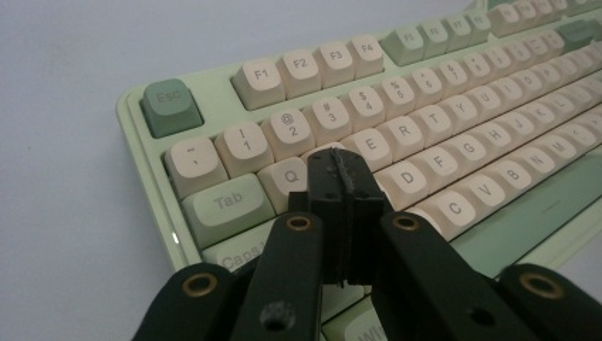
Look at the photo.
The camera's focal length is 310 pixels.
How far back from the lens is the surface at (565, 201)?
12.9 centimeters.
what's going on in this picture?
a black robot gripper is reaching over a pale green keyboard with cream and green keys, sitting on a plain light surface.
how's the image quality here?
it's a bit dim and soft, with muted colours, though many of the nearer key labels are still readable.
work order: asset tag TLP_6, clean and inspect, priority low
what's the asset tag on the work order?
the asset tag is TLP_6.
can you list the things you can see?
a keyboard, a black gripper and a plain pale surface.
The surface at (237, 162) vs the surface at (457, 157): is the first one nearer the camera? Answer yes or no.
Yes.
